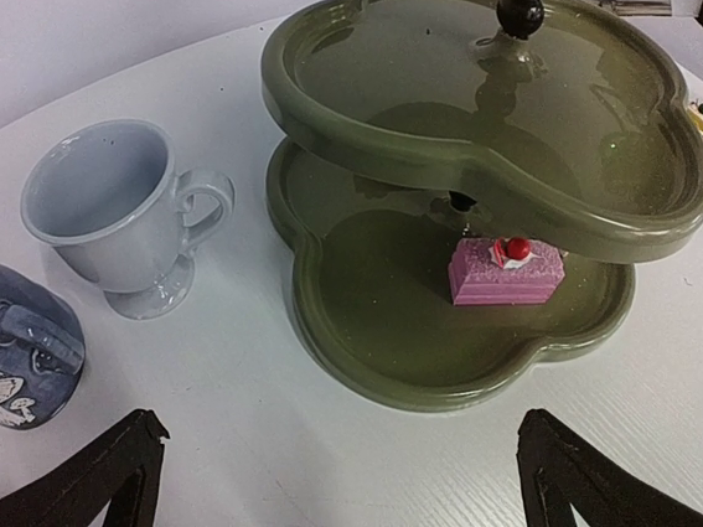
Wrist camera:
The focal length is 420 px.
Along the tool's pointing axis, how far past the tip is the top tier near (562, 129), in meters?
0.107
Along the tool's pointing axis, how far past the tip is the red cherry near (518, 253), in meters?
0.137
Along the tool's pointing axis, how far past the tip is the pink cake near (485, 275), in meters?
0.134
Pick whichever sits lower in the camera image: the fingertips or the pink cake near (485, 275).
the fingertips
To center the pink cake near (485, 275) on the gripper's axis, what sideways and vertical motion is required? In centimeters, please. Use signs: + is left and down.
(-8.1, 3.9)
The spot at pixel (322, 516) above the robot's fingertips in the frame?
no
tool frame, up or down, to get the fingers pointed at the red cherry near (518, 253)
down
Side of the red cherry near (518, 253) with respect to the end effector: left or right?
right
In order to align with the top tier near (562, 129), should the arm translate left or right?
right
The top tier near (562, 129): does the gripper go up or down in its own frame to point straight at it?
up
